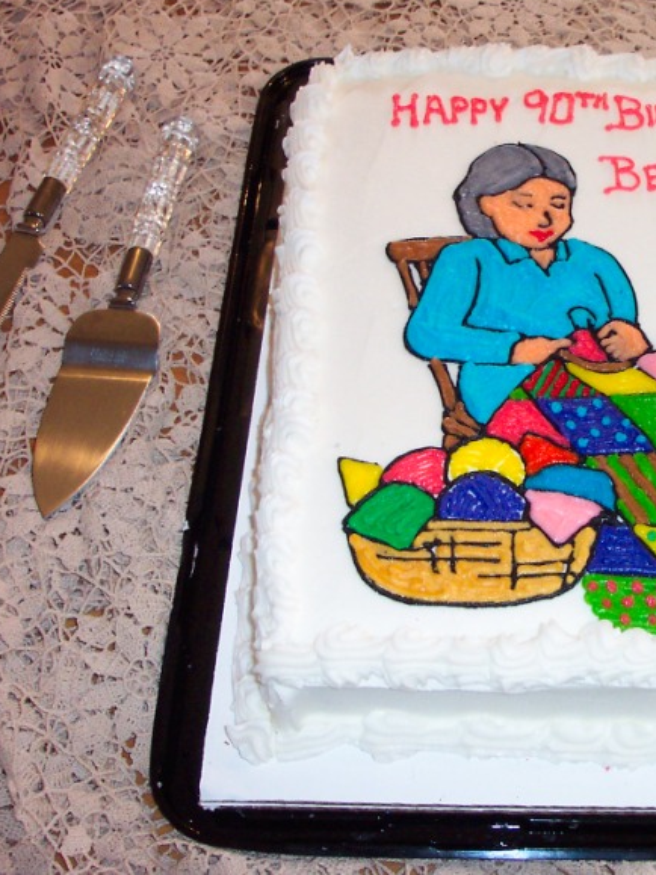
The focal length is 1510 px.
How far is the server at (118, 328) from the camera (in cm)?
83.9
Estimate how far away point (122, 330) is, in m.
0.825
